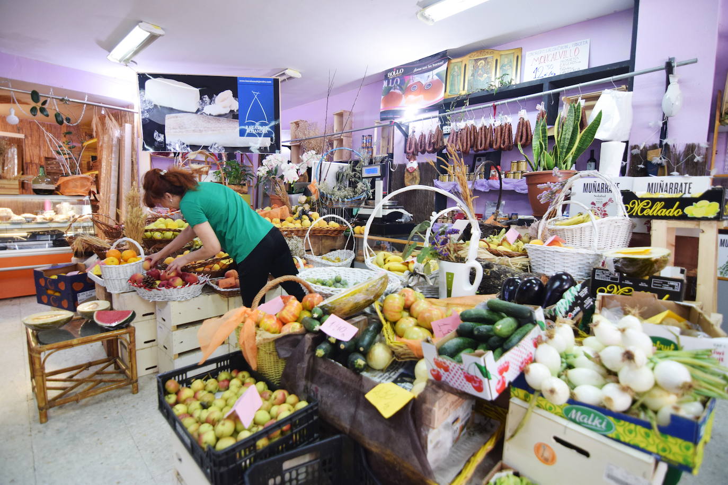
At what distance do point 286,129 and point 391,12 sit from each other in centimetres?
611

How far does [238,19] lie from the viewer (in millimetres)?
4375

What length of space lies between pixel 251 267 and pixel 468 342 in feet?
6.29

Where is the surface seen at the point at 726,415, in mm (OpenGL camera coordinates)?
(2244, -1072, -2234)

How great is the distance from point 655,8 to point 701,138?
4.55 feet

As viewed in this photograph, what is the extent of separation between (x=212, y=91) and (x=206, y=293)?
3058mm

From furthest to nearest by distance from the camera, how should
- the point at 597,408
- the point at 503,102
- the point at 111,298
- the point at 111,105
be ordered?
the point at 111,105, the point at 503,102, the point at 111,298, the point at 597,408

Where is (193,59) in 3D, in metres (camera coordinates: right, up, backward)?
(-2.72, 2.92, -5.74)

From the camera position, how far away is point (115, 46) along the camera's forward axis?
5.21m

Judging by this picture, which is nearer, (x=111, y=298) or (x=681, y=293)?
(x=681, y=293)

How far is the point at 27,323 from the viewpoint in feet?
7.22

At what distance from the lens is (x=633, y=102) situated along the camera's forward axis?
371 centimetres

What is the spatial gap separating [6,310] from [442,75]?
6.38 metres

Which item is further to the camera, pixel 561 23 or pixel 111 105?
pixel 111 105

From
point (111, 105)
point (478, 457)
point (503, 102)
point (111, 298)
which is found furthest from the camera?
point (111, 105)

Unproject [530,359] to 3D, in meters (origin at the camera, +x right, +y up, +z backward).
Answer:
(0.48, -0.34, -1.03)

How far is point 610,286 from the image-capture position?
158 centimetres

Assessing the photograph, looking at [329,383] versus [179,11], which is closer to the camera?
[329,383]

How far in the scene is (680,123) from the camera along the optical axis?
3.45 meters

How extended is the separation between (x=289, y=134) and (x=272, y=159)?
17.2 ft

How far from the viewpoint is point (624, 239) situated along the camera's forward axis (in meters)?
2.06

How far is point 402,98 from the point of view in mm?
5957

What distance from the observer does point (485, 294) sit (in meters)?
1.93
